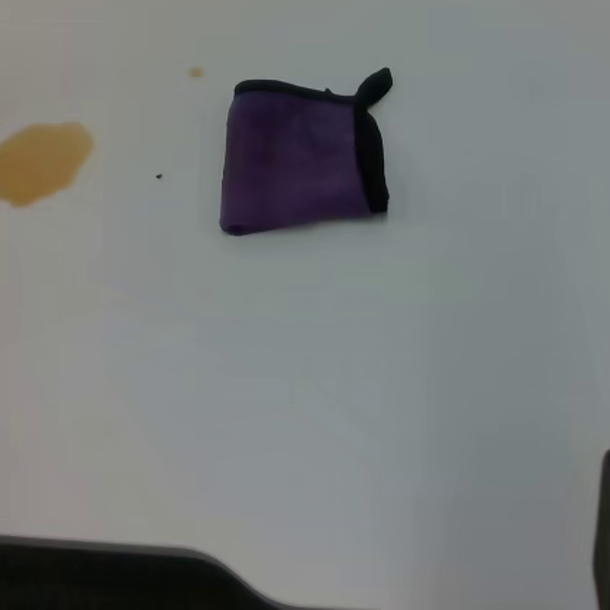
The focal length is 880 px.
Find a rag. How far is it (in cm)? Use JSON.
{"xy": [299, 163], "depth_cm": 57.1}
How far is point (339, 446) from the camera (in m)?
0.489
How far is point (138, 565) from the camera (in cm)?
45.9
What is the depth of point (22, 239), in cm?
55.8
